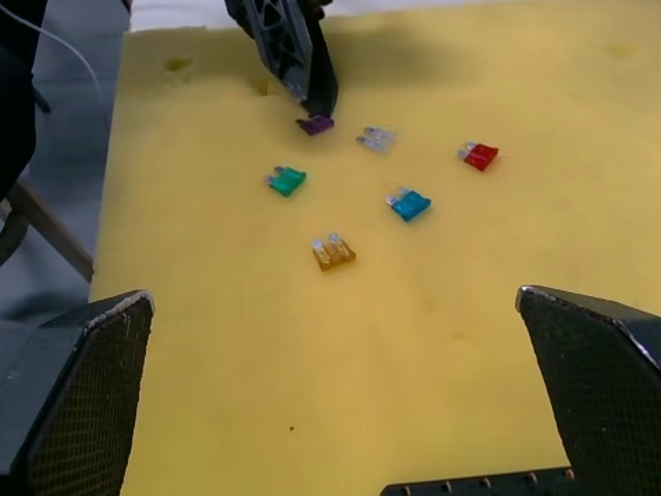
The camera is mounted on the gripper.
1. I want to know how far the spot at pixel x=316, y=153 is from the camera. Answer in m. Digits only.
0.318
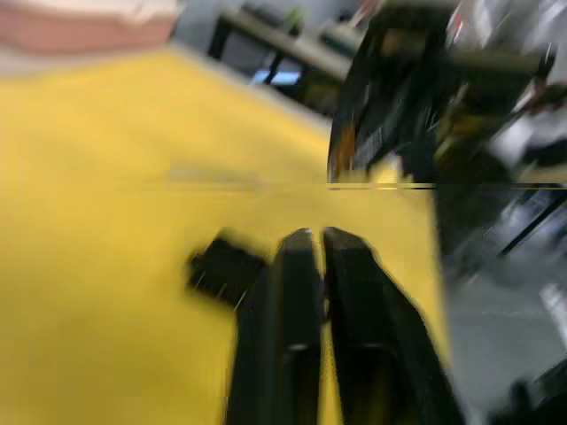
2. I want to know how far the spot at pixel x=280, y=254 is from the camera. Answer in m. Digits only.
0.077
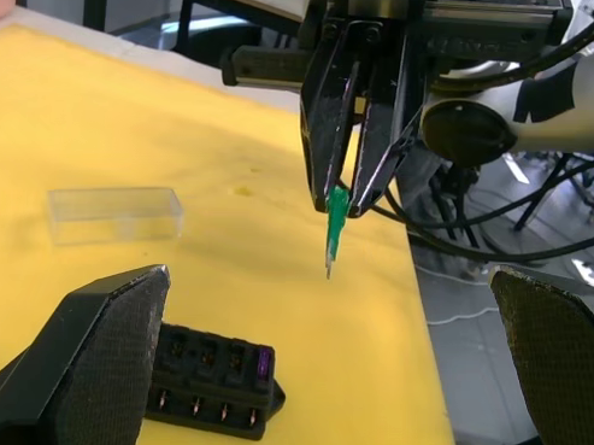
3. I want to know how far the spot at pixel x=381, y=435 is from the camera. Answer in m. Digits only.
0.269
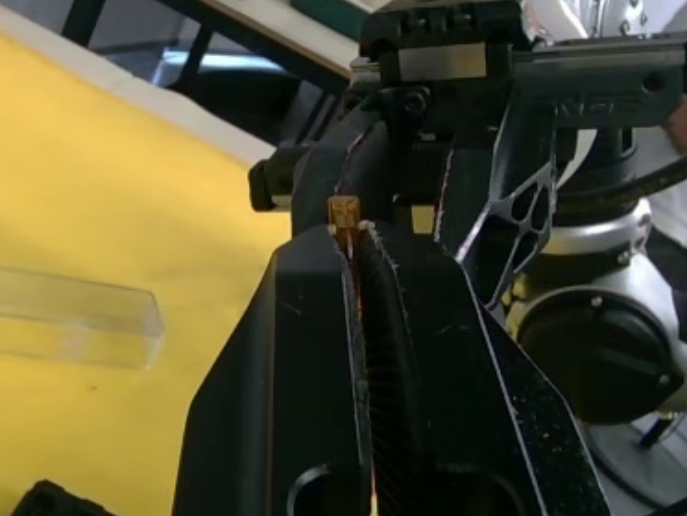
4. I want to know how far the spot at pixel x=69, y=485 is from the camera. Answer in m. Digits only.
0.280
